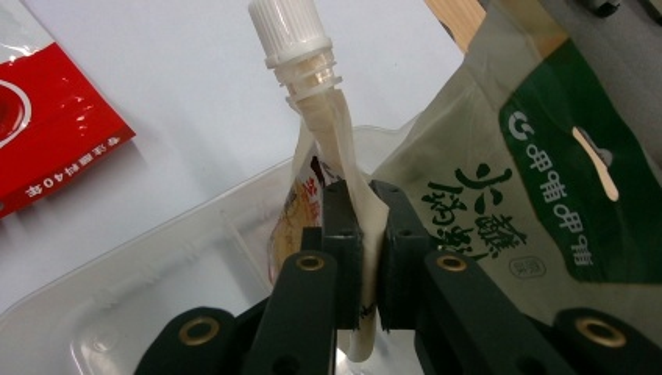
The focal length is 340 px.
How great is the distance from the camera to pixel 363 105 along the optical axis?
0.899 ft

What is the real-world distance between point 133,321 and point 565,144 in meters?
0.227

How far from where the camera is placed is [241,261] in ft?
0.712

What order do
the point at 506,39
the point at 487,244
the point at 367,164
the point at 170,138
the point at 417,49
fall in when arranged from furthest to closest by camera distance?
the point at 417,49
the point at 367,164
the point at 170,138
the point at 487,244
the point at 506,39

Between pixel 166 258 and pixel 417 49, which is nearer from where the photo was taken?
pixel 166 258

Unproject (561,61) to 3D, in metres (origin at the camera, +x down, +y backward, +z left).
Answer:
(-0.038, -0.102, -0.070)

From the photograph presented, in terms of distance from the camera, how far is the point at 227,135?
240mm

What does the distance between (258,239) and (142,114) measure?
11.7 centimetres

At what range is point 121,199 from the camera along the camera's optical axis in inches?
8.31

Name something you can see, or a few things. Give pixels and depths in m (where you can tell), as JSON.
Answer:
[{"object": "pale spouted pouch", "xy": [317, 166]}, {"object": "white screw cap", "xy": [284, 32], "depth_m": 0.081}]

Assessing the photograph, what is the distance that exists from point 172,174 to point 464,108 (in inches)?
7.13

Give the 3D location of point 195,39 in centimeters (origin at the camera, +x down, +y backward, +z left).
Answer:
(-11.2, -25.7, 10.2)

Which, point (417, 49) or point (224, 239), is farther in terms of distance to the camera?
point (417, 49)

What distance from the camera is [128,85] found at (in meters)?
0.235

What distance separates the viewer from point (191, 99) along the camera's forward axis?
0.242 meters

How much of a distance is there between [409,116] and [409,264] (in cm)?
22.4

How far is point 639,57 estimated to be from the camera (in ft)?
4.503

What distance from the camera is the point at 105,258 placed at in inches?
7.82
